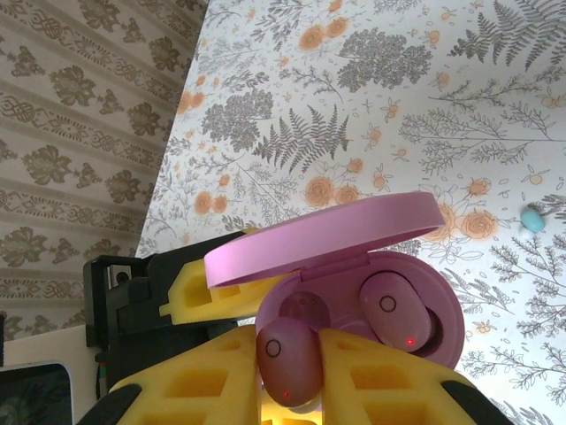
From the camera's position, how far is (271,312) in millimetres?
100

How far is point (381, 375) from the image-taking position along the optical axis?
71mm

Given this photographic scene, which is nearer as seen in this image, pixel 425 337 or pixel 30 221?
pixel 425 337

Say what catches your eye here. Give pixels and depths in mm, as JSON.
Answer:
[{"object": "pink charging case", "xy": [442, 301], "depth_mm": 91}]

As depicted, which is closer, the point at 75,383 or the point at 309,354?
the point at 309,354

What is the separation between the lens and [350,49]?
0.468 m

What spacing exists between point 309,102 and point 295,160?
0.284 feet

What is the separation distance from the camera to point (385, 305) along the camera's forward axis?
8.9cm

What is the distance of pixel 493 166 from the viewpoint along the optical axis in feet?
1.127

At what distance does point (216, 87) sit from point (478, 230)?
1.578 ft

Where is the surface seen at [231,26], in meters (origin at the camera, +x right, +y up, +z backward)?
(-0.099, 0.339, -0.626)

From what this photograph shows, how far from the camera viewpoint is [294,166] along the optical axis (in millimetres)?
480

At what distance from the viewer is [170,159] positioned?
2.122 ft

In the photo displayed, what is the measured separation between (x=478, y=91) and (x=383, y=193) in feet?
0.479

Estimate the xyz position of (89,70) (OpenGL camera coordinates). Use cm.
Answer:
(-34.4, 24.9, -60.0)

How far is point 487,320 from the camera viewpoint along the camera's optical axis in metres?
0.320

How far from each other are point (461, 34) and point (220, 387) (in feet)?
1.472

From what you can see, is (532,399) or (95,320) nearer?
(95,320)
